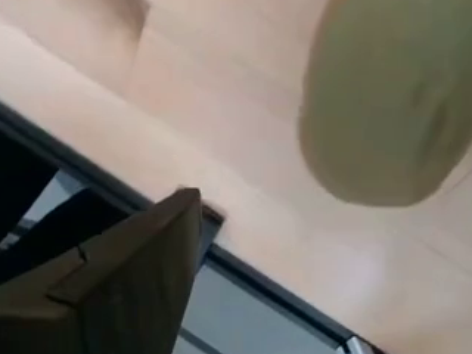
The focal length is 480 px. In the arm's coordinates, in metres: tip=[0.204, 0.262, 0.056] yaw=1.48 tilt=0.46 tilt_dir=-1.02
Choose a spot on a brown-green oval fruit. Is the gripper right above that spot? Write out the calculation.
Brown-green oval fruit: at (419, 25)
Spot straight below the gripper: (390, 88)
Offset right in the picture ≈ 0.006 m
Offset up in the picture ≈ 0.023 m
Picture right, in the arm's axes = (cos(yaw), sin(yaw)) = (cos(1.48), sin(1.48)) = (0.091, 0.996)
Picture up, in the arm's axes = (-sin(yaw), cos(yaw)) = (-0.996, 0.091)
Move = offset right * picture right + offset up * picture up = 0.006 * (0.091, 0.996) + 0.023 * (-0.996, 0.091) = (-0.022, 0.008) m
New position = tip + move = (0.204, 0.262) + (-0.022, 0.008) = (0.182, 0.270) m
Length of the move = sqrt((-0.022)^2 + 0.008^2) = 0.023 m
Lined up (within 0.02 m)? 0.023 >= 0.02, so no
